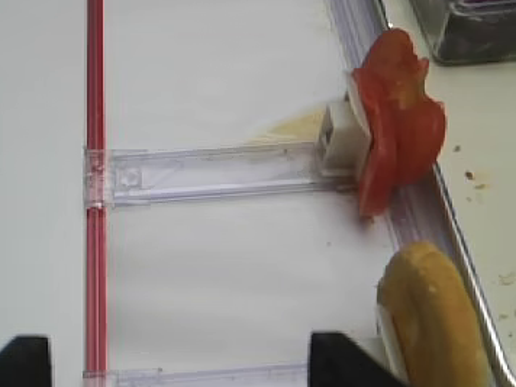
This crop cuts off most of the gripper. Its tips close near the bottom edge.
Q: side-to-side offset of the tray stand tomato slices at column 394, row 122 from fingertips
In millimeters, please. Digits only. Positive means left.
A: -114
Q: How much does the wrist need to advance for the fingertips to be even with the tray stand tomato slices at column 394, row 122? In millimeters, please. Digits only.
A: 254
